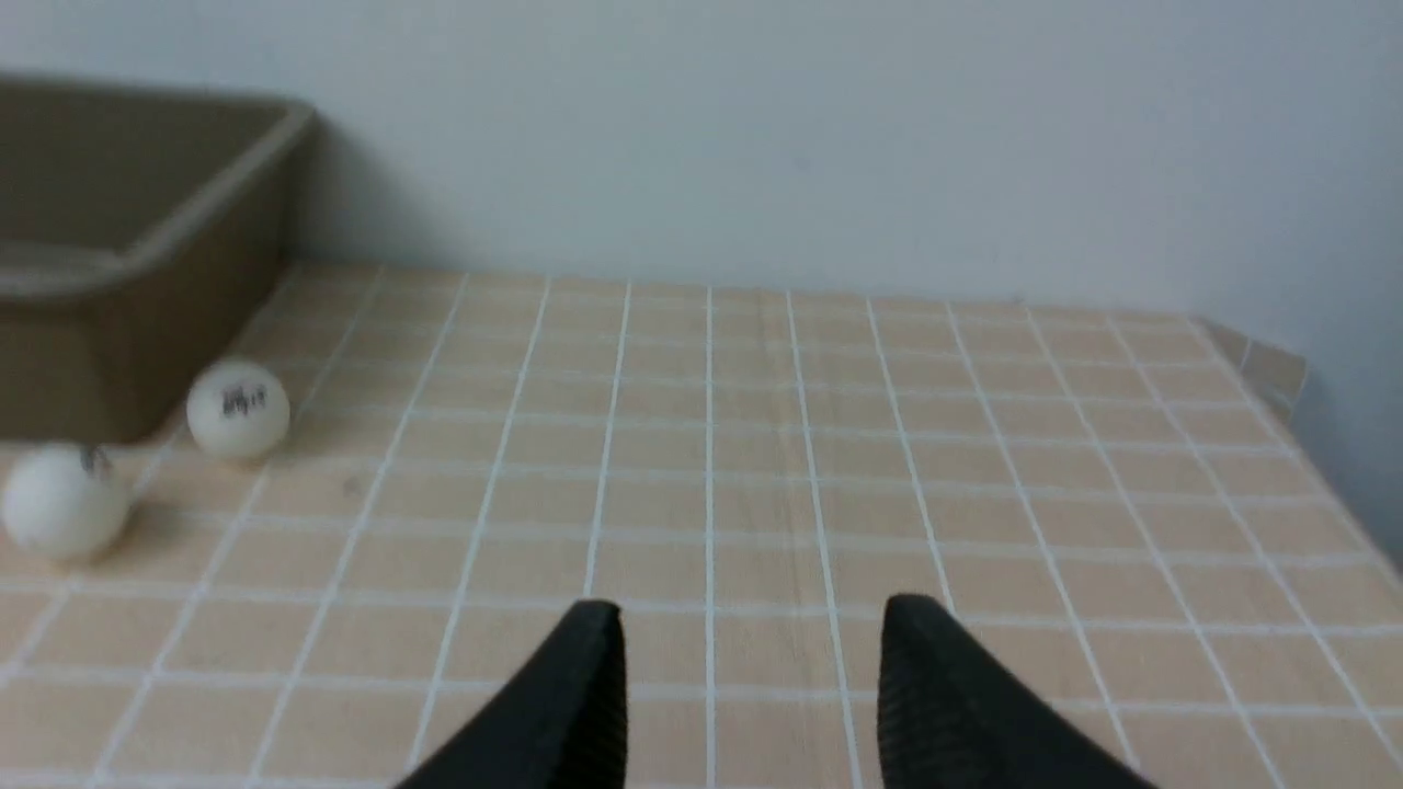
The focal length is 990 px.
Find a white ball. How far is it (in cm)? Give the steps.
Position in the image: (236, 403)
Edge pixels: (238, 361), (238, 459)
Apparent size = 459 − 361 = 98 px
Physical size ≈ 4.2 cm
Depth = focal length × physical size ÷ apparent size = 990 × 4.2 ÷ 98 = 42.4 cm
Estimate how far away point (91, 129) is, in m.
0.53
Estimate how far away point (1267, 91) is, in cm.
53.7
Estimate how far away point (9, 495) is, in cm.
36.1
